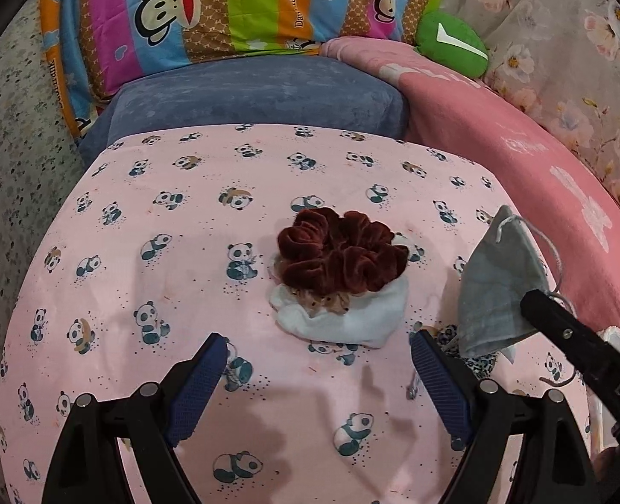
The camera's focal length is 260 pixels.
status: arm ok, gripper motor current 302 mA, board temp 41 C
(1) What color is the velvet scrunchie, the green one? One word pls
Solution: Brown
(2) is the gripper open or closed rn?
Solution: The gripper is open.
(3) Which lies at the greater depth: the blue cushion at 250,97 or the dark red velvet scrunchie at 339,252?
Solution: the blue cushion
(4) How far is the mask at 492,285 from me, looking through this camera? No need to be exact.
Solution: 14cm
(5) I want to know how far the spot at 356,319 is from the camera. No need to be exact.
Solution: 17cm
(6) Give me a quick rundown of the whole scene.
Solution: A surface covered in printed fabric has a ruffled scrunchie on top of some pale cloth near the middle, with another pale blue-grey fabric piece with thin cords on the right. Black robot or gripper parts come in from the bottom and right edges. Behind it are a blue padded surface, a pink cover and some colorful patterned fabric.
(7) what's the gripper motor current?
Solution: The gripper motor current is 302 mA.
